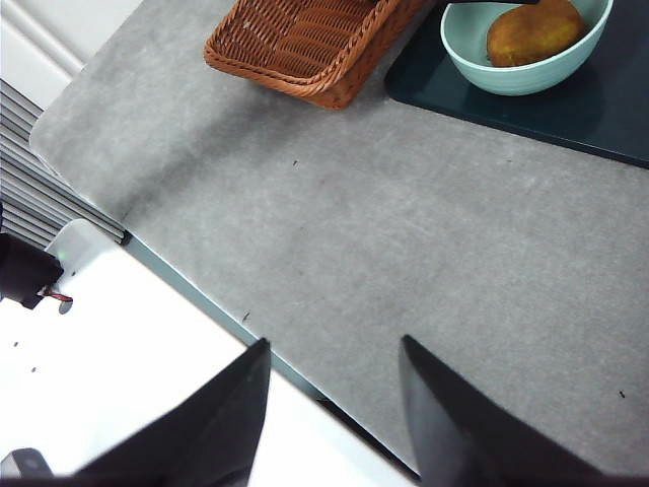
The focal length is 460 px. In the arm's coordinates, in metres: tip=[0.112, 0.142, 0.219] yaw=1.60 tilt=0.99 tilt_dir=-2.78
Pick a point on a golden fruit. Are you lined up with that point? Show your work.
Golden fruit: at (534, 30)
Where the gripper would land, going straight down: (476, 446)
Offset right in the picture ≈ 0.093 m
Offset up in the picture ≈ 0.273 m
Picture right, in the arm's axes = (cos(yaw), sin(yaw)) = (cos(1.60), sin(1.60)) = (-0.029, 1.000)
Picture up, in the arm's axes = (-sin(yaw), cos(yaw)) = (-1.000, -0.029)
Move = offset right × picture right + offset up × picture up = 0.093 × (-0.029, 1.000) + 0.273 × (-1.000, -0.029) = (-0.276, 0.085) m
Target = tip + move = (0.112, 0.142) + (-0.276, 0.085) = (-0.164, 0.227) m
Distance to move = √((-0.276)² + 0.085²) = 0.289 m
Lined up (within 0.02 m)? 0.289 ≥ 0.02, so no
